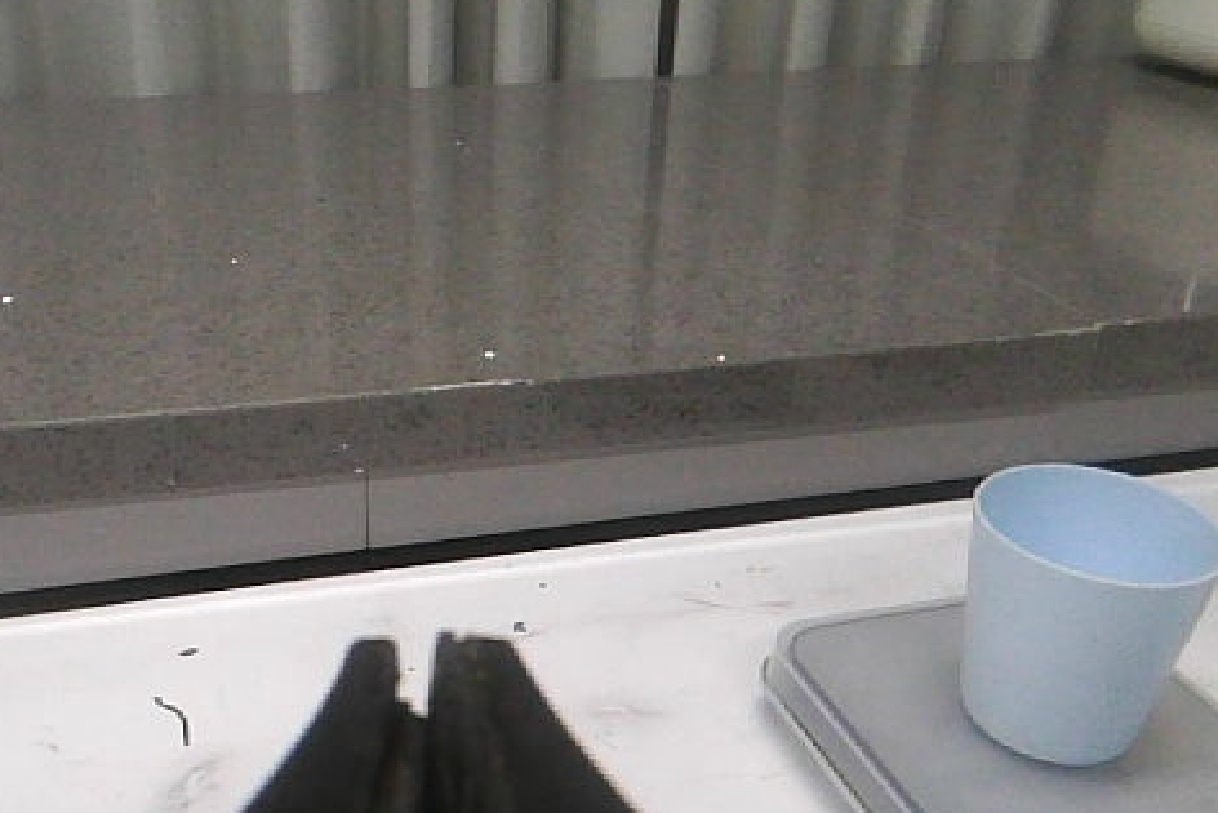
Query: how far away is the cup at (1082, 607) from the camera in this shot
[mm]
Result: around 396 millimetres
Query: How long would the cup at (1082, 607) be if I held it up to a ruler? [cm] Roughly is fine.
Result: around 10 centimetres
